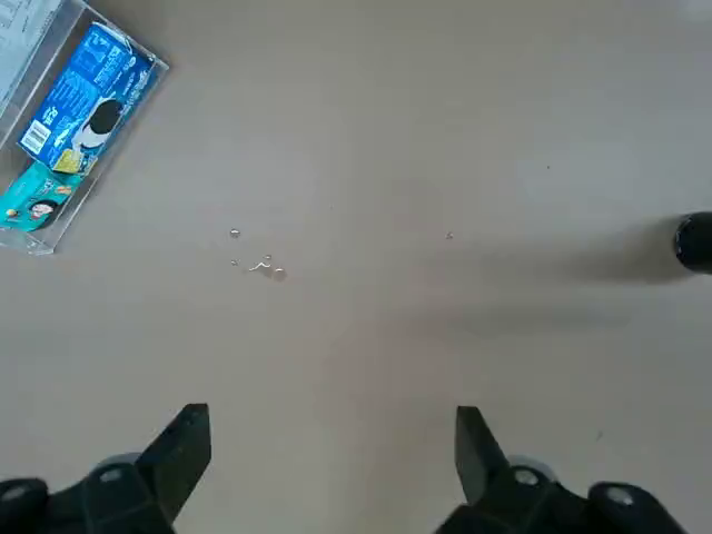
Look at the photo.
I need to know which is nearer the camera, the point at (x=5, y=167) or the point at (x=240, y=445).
The point at (x=5, y=167)
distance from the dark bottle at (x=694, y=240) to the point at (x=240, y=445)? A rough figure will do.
About 692 mm
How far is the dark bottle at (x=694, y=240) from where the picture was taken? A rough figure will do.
About 564 mm
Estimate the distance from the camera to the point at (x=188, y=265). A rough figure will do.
About 606 mm
